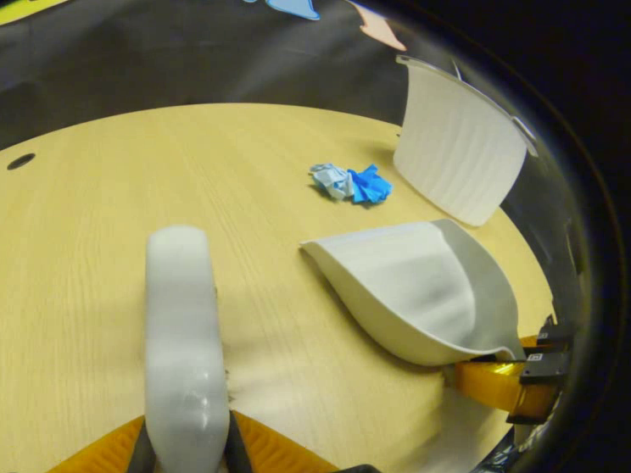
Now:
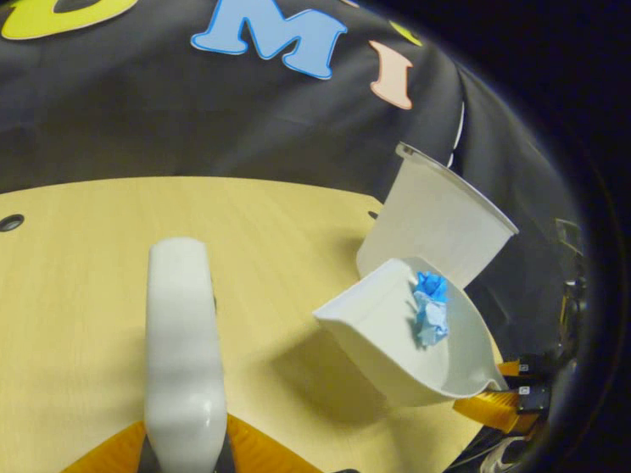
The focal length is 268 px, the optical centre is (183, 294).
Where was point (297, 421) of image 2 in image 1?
[317, 302]
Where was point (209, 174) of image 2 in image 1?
[220, 101]
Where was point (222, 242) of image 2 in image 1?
[230, 144]
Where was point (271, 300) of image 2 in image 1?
[282, 184]
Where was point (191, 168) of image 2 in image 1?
[200, 96]
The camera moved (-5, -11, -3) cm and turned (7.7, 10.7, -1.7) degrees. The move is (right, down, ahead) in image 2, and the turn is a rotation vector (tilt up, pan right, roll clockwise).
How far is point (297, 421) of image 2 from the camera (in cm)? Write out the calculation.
Match in image 1: (317, 302)
Lens distortion: too large to triangulate
Depth by eye ≈ 22.3 cm
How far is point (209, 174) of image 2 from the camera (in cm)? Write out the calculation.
Match in image 1: (220, 101)
Lens distortion: too large to triangulate
Depth by eye ≈ 52.3 cm
